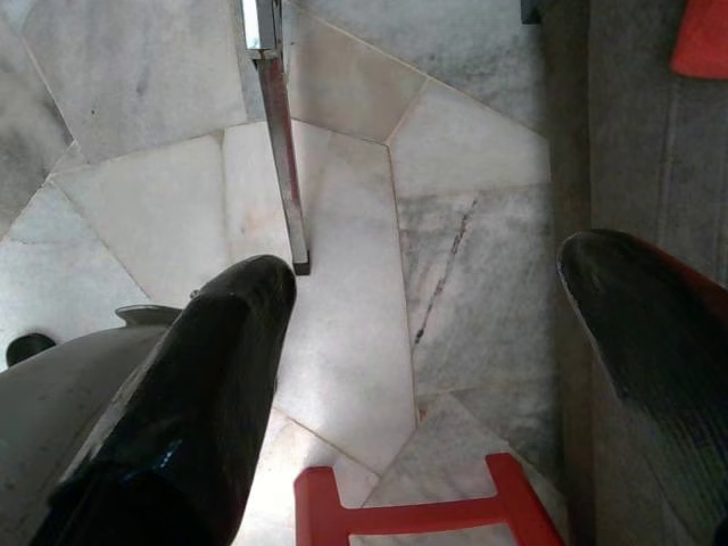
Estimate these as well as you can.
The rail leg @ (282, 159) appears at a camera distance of 0.422 metres.
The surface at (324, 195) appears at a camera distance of 0.622 metres.
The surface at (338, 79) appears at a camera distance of 0.609 metres.
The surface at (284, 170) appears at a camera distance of 0.434 metres.
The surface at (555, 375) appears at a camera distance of 0.673 metres.
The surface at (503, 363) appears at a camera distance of 0.665 metres.
